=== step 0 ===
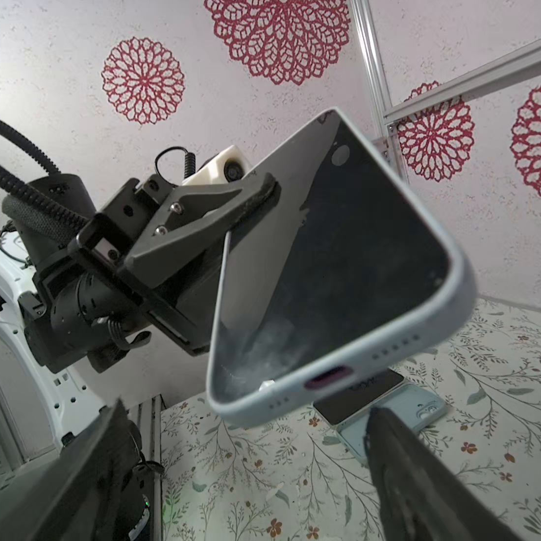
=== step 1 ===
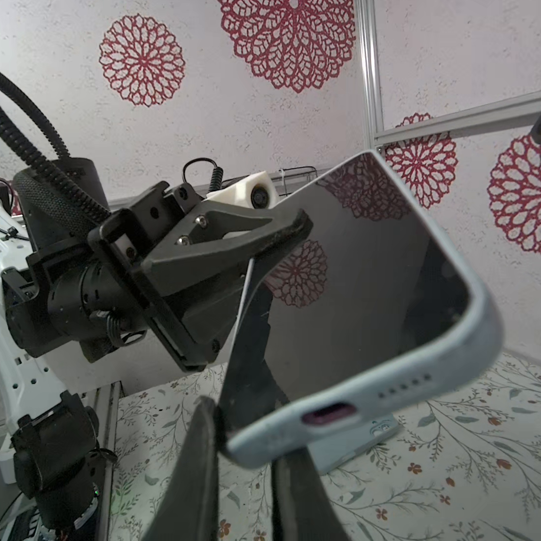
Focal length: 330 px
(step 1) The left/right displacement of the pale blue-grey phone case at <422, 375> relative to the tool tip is 34mm to the right.
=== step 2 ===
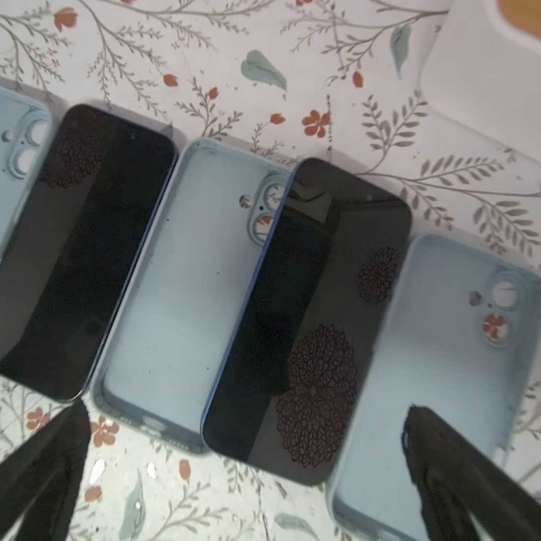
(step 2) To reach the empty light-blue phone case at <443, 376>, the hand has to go right.
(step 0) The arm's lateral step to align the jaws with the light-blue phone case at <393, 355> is 29mm to the right.
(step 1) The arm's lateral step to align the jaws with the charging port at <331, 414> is 18mm to the right.
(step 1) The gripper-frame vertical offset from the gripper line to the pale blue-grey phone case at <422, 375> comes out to 36mm up.
